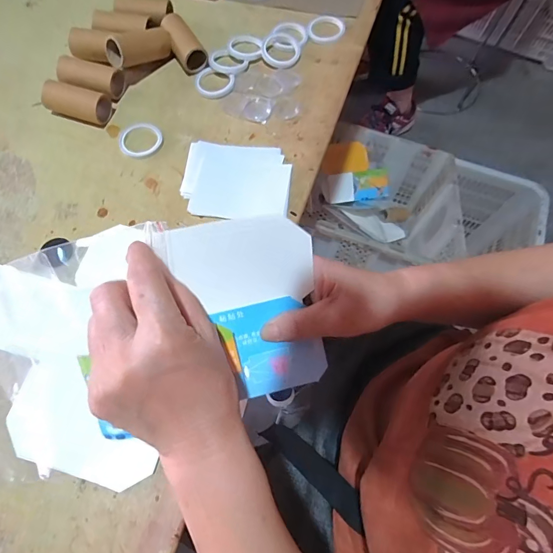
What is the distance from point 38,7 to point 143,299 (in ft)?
1.830

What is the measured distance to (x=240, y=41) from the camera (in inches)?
19.10

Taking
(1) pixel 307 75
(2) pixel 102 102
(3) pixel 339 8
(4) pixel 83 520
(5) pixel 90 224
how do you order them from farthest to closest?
1. (3) pixel 339 8
2. (1) pixel 307 75
3. (2) pixel 102 102
4. (5) pixel 90 224
5. (4) pixel 83 520

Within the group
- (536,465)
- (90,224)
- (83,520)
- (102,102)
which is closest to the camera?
(536,465)

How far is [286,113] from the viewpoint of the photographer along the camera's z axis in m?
0.436

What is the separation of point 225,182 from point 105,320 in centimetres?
23.7

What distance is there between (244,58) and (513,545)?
51.1 centimetres

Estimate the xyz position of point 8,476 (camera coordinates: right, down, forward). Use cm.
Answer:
(-21.3, 15.9, 26.5)

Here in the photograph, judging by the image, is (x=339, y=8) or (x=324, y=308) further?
(x=339, y=8)

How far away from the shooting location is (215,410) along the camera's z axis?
0.689ft

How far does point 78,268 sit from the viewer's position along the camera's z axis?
1.110 feet

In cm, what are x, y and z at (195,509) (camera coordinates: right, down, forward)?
(-5.0, 13.9, 21.2)

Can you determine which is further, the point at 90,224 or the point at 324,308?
the point at 90,224

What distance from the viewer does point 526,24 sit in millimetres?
1624

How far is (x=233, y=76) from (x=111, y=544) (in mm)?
485

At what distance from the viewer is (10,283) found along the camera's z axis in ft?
1.058

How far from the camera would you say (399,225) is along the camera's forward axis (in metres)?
0.995

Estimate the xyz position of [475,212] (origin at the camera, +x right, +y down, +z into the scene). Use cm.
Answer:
(53.4, -17.2, 110.9)

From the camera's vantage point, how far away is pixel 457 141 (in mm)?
1527

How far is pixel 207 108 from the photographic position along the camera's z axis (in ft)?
1.436

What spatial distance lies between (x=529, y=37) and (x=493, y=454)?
6.350 feet

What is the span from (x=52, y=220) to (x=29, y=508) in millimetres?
262

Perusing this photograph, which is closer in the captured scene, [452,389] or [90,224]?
[452,389]
